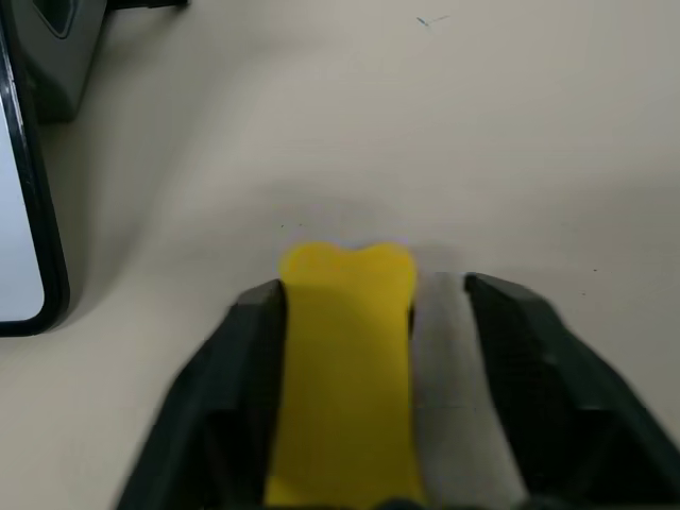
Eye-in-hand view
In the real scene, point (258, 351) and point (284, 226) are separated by three inches, point to point.
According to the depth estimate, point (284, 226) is five inches from the camera.
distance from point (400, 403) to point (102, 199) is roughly five inches
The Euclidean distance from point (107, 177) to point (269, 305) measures four inches.
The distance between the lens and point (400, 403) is three inches.
